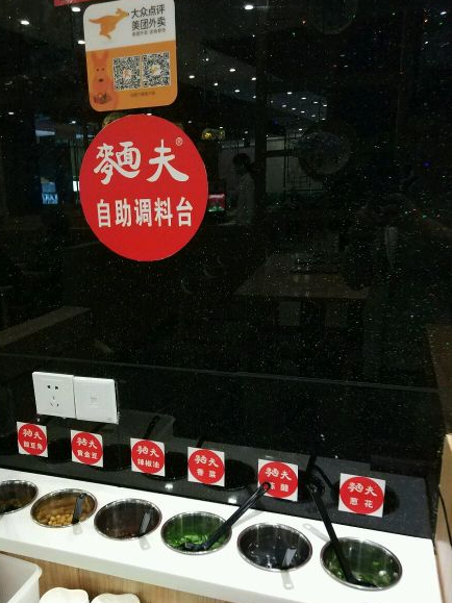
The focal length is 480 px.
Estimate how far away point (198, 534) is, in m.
0.79
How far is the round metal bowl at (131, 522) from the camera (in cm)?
87.0
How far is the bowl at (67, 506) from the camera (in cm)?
90.4
